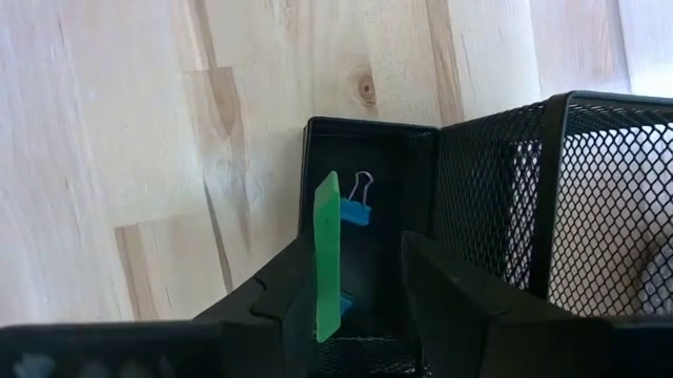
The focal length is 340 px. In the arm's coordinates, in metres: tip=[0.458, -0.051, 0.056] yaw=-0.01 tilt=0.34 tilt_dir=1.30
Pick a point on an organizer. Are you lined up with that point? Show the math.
Organizer: pixel (589, 189)
Spot straight below the gripper: (345, 222)
Gap right in the picture ≈ 0.134 m
Gap up in the picture ≈ 0.015 m
Picture right, in the arm's axes = (cos(yaw), sin(yaw)) = (cos(-0.01), sin(-0.01)) = (1.000, -0.010)
Picture up, in the arm's axes = (-sin(yaw), cos(yaw)) = (0.010, 1.000)
Move = gap right × picture right + gap up × picture up = 0.134 × (1.000, -0.010) + 0.015 × (0.010, 1.000) = (0.134, 0.014) m
Target = tip + move = (0.458, -0.051) + (0.134, 0.014) = (0.592, -0.037) m
Distance to move = √(0.134² + 0.014²) = 0.135 m
Lined up (within 0.02 m)? 0.135 ≥ 0.02, so no
